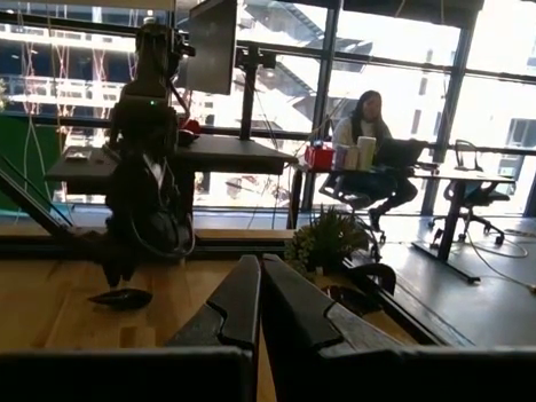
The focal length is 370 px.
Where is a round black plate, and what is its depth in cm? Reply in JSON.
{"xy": [121, 299], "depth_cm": 55.2}
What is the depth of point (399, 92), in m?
3.690
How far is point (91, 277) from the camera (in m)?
0.628
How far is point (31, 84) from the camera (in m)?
3.132
